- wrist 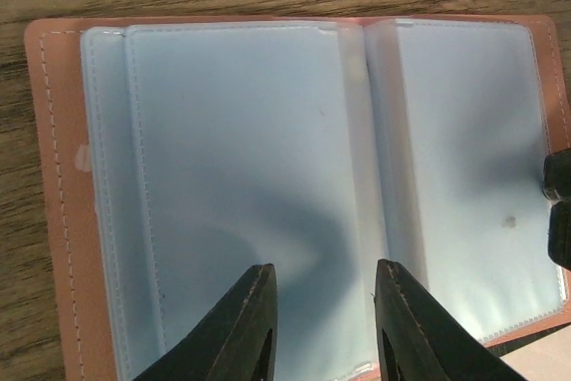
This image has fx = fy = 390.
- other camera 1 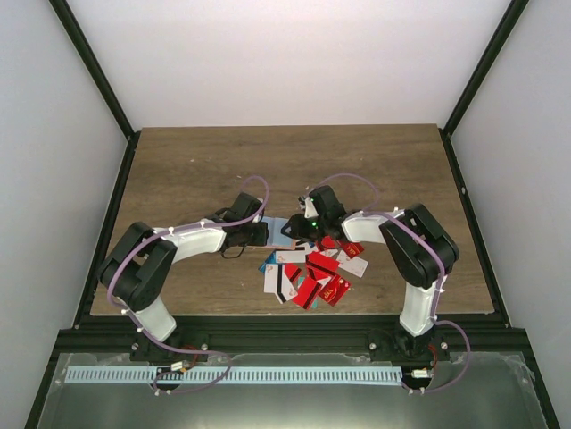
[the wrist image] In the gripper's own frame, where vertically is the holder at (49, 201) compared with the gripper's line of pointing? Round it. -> 2 cm up
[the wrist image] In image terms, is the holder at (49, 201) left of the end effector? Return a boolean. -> True
